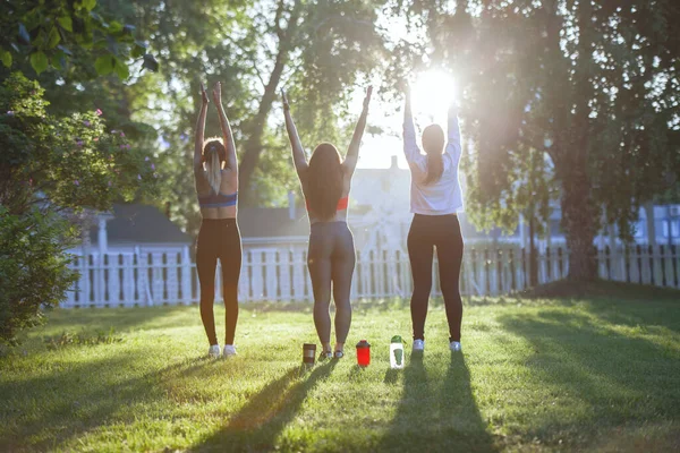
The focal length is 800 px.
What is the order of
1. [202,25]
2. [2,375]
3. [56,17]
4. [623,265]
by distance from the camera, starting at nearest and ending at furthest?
[56,17] < [2,375] < [623,265] < [202,25]

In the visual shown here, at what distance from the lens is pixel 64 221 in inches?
304

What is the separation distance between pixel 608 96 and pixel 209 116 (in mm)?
14889

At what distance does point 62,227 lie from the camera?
7.61 m

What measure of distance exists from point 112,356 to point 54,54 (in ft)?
14.0

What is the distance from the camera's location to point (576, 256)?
18141 mm

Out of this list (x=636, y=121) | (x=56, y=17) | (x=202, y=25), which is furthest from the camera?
(x=202, y=25)

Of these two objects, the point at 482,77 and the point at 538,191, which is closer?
the point at 482,77

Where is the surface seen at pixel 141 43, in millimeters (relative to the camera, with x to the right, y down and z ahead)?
(-1037, -954, 4148)

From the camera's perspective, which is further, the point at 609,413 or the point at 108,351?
the point at 108,351

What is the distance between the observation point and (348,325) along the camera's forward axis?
257 inches

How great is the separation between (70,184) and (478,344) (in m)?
5.20

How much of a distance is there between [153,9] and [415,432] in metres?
22.2

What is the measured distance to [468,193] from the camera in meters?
19.9

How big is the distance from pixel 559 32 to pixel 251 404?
1369cm

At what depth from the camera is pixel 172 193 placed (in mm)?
32219

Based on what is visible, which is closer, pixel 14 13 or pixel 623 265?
pixel 14 13

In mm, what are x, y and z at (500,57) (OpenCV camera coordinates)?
(3337, -3526, 16562)

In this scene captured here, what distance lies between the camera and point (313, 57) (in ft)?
60.8

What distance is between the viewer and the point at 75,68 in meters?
14.9

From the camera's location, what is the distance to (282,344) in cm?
800

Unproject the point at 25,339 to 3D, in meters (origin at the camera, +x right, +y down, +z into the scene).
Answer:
(-3.89, 1.39, 9.84)

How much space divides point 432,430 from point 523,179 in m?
17.0
